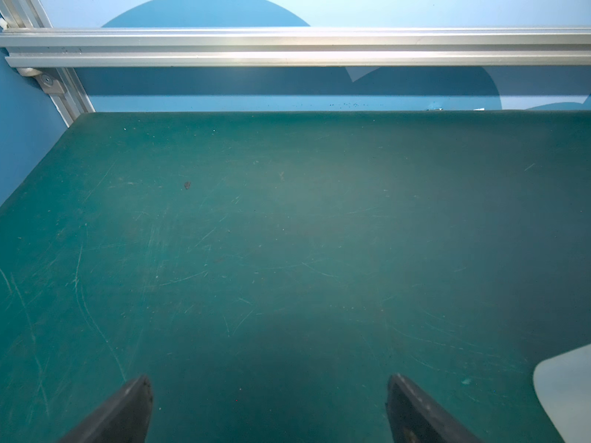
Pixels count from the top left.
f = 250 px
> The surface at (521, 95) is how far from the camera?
0.401 m
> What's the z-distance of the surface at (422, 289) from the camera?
0.197 m
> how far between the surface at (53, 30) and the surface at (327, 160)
0.345 m
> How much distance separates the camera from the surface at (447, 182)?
0.286 m
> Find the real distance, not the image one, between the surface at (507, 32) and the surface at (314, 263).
0.338 m
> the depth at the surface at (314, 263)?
0.204 m
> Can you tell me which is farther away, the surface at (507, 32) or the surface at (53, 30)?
the surface at (507, 32)
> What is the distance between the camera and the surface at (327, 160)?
0.297 m
